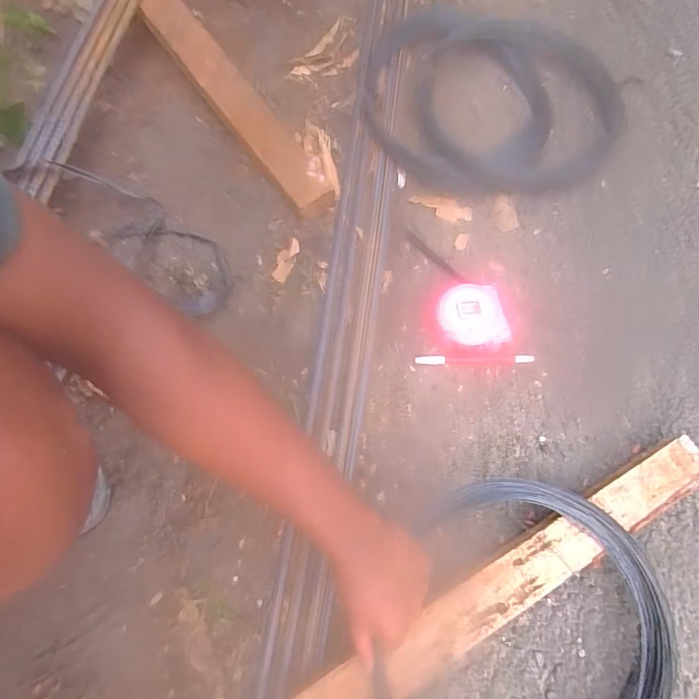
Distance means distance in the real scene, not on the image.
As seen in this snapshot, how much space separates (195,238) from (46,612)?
47.3 centimetres

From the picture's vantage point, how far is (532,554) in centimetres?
46.8

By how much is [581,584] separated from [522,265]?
400 millimetres

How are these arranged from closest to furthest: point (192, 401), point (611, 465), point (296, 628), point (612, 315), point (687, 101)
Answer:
point (192, 401) → point (296, 628) → point (611, 465) → point (612, 315) → point (687, 101)

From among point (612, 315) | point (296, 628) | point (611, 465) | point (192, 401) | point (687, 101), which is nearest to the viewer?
point (192, 401)

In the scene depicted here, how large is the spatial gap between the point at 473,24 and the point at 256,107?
356mm

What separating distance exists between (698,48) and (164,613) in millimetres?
1071

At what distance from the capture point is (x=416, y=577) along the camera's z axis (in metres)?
0.399

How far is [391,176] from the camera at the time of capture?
0.701 m

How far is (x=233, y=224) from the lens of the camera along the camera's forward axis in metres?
0.661

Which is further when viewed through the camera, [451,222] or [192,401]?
[451,222]

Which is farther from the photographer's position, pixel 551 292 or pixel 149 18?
pixel 149 18

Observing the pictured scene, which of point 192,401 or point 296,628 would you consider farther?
point 296,628

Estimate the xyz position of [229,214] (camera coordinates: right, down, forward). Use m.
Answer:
(-0.167, -0.182, 0.666)

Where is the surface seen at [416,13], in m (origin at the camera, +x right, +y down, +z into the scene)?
(0.106, -0.531, 0.805)

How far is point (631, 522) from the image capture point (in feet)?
1.575

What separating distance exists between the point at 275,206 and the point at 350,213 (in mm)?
103

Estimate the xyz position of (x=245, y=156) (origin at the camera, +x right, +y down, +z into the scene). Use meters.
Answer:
(-0.146, -0.266, 0.685)

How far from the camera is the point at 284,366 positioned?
1.929 ft

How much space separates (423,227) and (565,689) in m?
0.571

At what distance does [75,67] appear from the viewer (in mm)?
739

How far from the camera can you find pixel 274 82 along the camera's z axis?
74.7 cm

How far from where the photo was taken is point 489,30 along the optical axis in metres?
0.752
